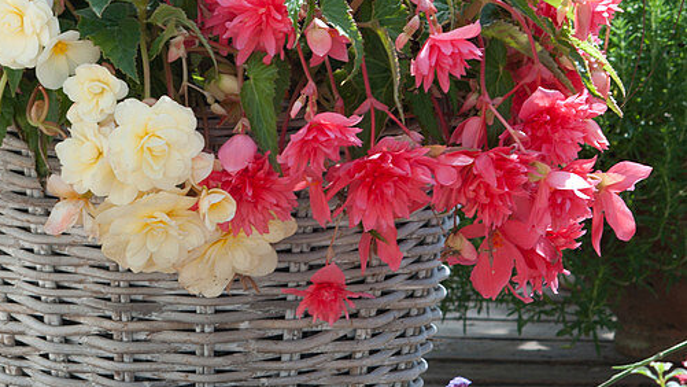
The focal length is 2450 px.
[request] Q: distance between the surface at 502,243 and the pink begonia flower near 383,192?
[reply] 0.15m
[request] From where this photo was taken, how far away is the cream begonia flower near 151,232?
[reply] 1.93m
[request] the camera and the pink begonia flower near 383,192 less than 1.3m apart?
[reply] no
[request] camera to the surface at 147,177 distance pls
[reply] 1.90m
